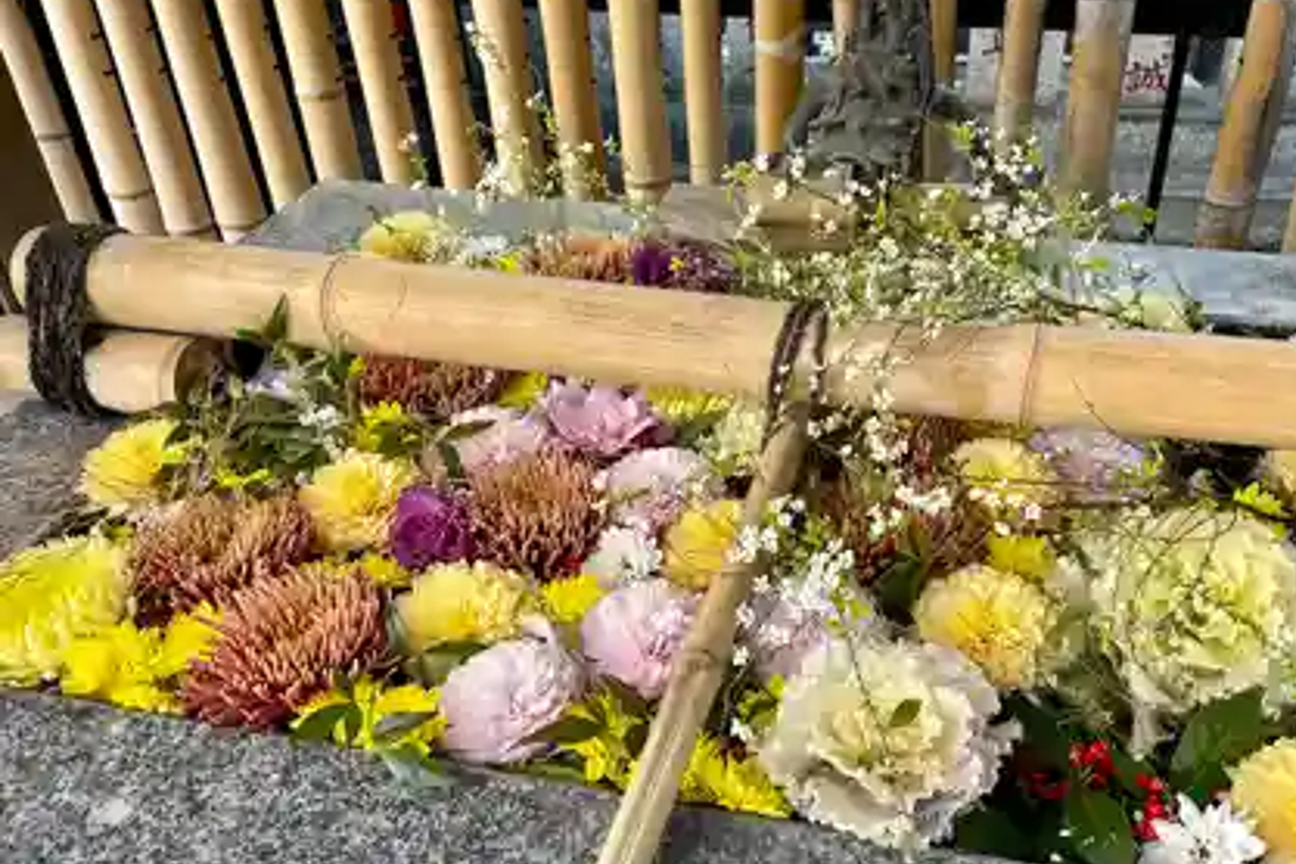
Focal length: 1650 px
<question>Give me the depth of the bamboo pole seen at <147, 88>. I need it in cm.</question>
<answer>183</answer>
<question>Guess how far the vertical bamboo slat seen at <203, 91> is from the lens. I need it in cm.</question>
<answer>181</answer>
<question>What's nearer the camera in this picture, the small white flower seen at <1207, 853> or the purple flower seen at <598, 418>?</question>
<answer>small white flower</answer>
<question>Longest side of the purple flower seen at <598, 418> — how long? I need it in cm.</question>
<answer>7</answer>
